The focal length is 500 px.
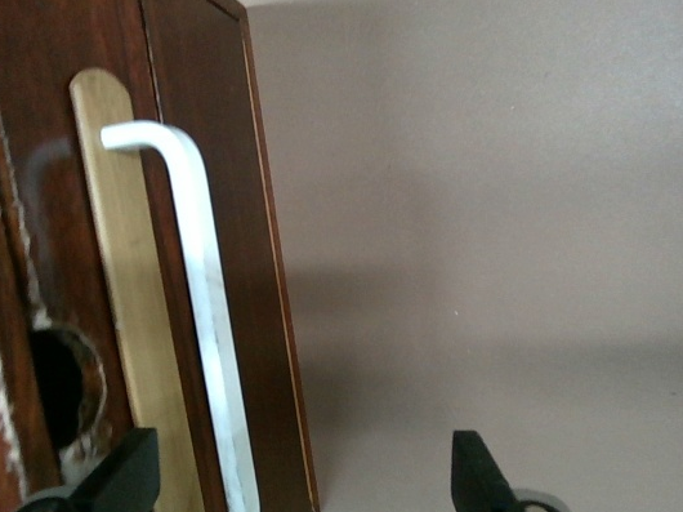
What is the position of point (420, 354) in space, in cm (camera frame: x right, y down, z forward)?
(5.0, 6.2, 31.6)

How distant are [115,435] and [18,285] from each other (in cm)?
5.9

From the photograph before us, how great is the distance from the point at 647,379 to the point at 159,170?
0.281 meters

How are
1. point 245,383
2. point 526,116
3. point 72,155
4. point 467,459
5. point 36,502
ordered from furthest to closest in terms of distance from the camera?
1. point 526,116
2. point 245,383
3. point 72,155
4. point 467,459
5. point 36,502

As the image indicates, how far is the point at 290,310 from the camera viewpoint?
1.101ft

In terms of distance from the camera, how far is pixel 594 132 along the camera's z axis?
0.274 m

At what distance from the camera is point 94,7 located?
0.177 metres

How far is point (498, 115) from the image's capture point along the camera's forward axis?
286 mm

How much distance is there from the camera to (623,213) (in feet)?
0.903

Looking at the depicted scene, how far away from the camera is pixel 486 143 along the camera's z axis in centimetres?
29.0

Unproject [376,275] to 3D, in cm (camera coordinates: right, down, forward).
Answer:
(2.2, 1.2, 31.7)

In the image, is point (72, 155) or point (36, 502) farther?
point (72, 155)

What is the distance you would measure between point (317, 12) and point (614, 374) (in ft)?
0.910

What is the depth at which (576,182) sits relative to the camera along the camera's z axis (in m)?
0.280

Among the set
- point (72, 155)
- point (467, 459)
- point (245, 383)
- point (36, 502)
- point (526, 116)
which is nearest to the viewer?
point (36, 502)

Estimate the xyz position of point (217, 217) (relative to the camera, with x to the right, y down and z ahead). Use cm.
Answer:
(-6.2, -1.9, 24.8)

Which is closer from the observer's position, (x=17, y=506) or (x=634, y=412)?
(x=17, y=506)

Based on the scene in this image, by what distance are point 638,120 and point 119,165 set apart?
257mm

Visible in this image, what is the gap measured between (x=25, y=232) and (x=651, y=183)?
289mm

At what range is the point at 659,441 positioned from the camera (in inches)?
11.24

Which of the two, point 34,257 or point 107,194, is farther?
point 107,194

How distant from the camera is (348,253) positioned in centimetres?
32.0

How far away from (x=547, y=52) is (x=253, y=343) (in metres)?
0.226
